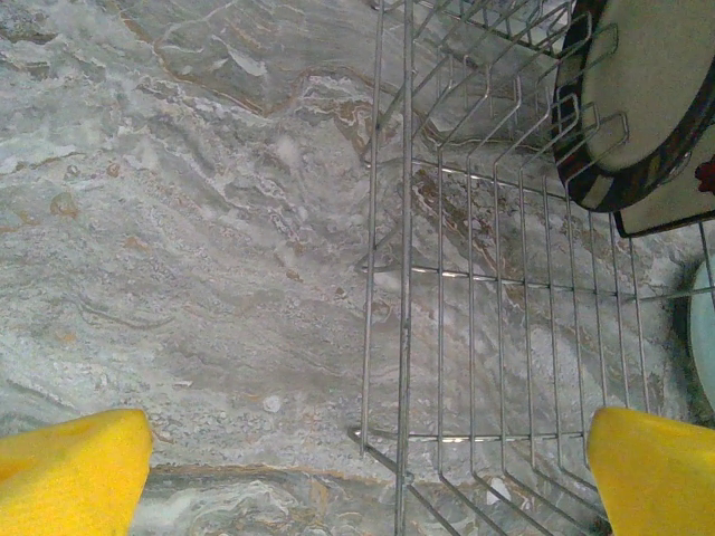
Depth-wise, along the approach, the round dark-brown-rimmed plate at column 634, row 94 lies in front of the fingers by twenty-five centimetres.
Depth-wise, along the approach, the dish rack at column 517, row 318 lies in front of the fingers by twenty-four centimetres.
In its own frame, the gripper should go toward the round dark-brown-rimmed plate at column 634, row 94 by eighteen centimetres right and five centimetres up.
The dish rack at column 517, row 318 lies to the gripper's right.
